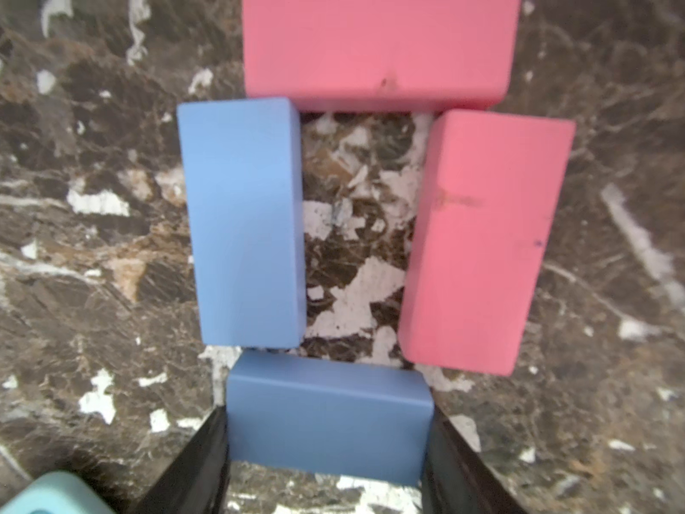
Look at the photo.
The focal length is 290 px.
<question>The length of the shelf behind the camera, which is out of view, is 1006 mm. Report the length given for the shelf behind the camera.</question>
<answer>The shelf behind the camera is 1006 mm long.</answer>
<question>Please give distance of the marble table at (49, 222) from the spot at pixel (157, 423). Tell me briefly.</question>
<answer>Estimated: 3.0 inches.</answer>
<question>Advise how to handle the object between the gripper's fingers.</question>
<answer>Keep a steady grip on its two ends and lower it gently so it doesn't knock the others.</answer>
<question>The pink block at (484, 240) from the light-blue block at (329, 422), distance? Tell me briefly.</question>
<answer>roughly 2.5 inches</answer>
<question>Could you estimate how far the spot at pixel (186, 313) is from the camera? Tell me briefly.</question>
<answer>Approximately 3.7 inches.</answer>
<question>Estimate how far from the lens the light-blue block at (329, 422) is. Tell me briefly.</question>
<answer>Approximately 3.3 inches.</answer>
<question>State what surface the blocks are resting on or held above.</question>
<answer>a dark, marble-patterned surface</answer>
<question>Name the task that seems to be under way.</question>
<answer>arranging blocks into a rectangle</answer>
